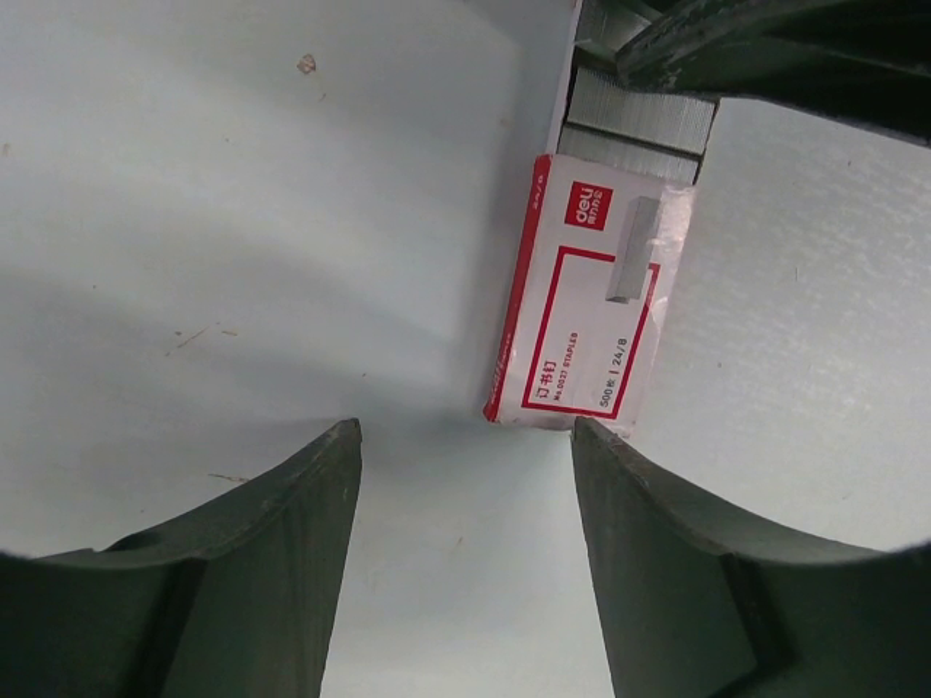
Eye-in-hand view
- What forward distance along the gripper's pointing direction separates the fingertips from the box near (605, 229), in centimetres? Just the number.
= 3.0
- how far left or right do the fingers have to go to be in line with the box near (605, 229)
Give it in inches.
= right 1.4
